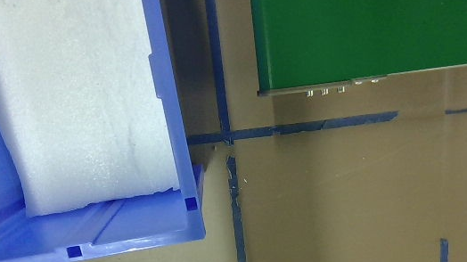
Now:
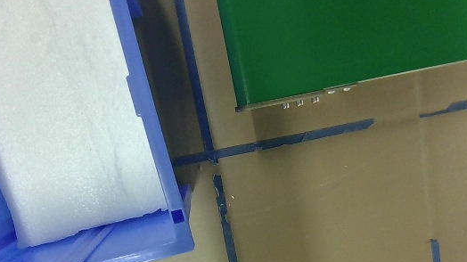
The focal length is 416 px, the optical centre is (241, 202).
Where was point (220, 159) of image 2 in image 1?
[236, 140]
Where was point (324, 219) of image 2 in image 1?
[336, 210]
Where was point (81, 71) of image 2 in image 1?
[99, 39]
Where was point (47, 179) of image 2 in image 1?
[59, 149]
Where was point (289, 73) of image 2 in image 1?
[317, 60]
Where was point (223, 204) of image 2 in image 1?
[234, 187]
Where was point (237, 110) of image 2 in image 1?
[259, 94]
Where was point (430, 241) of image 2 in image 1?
[440, 241]
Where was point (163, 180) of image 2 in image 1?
[179, 166]
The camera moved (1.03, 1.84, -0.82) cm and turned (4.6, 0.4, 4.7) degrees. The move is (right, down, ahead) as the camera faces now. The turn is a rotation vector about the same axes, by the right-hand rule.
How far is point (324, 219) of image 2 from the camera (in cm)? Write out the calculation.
In image 1: (336, 210)
Lens distortion: small
Without the rotation = (336, 210) rotated by (-4.6, -0.4, -4.7) degrees = (335, 236)
Parallax in y = 236 - 219 = 17 px
Pixels from centre = 236 - 202 = 34 px
Depth = (focal length * move down - pixels from centre * move ahead) / parallax = (416 * 1.84 - 34 * (-0.82)) / 17 = (765.44 - (-27.88)) / 17 = 793.32 / 17 = 46.7 cm
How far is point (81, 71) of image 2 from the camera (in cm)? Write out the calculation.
In image 1: (99, 39)
Lens distortion: small
Without the rotation = (99, 39) rotated by (-4.6, -0.4, -4.7) degrees = (88, 88)
Parallax in y = 88 - 71 = 17 px
Pixels from centre = 88 - 202 = -114 px
Depth = (focal length * move down - pixels from centre * move ahead) / parallax = (416 * 1.84 - (-114) * (-0.82)) / 17 = (765.44 - 93.48) / 17 = 671.96 / 17 = 39.5 cm
